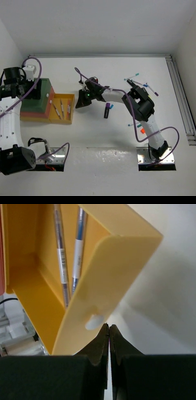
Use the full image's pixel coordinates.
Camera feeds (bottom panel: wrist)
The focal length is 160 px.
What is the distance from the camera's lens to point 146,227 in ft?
0.384

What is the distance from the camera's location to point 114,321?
187mm

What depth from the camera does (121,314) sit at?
17.5cm

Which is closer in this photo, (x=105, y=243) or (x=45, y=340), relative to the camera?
(x=105, y=243)

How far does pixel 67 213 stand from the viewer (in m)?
0.203

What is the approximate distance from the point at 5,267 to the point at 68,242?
8.7 centimetres

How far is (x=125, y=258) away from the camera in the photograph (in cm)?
11.0

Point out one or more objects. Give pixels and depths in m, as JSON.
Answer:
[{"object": "yellow tray", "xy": [113, 257], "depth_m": 0.103}, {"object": "pens", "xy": [76, 257], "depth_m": 0.199}]

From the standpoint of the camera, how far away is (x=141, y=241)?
0.106m

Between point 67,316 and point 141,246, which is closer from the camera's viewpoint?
point 141,246

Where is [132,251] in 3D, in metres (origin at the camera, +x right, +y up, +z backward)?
(0.024, 0.035, -0.109)

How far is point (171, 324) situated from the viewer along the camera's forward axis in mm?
131

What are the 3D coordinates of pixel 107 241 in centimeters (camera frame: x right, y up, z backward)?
(0.5, 3.3, -8.8)

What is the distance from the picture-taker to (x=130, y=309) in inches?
6.41

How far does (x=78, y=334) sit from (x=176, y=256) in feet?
0.391

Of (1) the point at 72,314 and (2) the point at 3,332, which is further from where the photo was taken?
(2) the point at 3,332

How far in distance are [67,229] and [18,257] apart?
0.117m

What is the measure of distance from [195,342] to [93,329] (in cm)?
9.7
